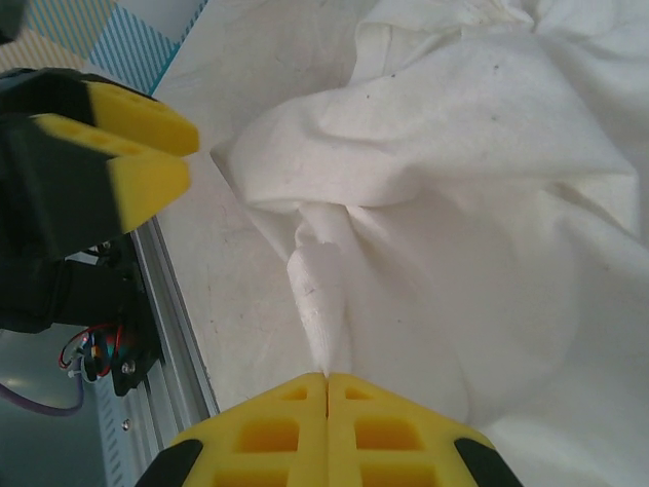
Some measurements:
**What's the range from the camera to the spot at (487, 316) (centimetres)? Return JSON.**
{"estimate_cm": 16}

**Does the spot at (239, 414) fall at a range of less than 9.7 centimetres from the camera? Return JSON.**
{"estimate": true}

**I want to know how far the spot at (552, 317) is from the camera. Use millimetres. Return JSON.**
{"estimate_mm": 154}

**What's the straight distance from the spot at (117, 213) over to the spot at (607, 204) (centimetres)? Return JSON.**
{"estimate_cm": 20}

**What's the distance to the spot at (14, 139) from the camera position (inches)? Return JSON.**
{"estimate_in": 6}

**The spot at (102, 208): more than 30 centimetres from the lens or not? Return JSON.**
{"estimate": false}

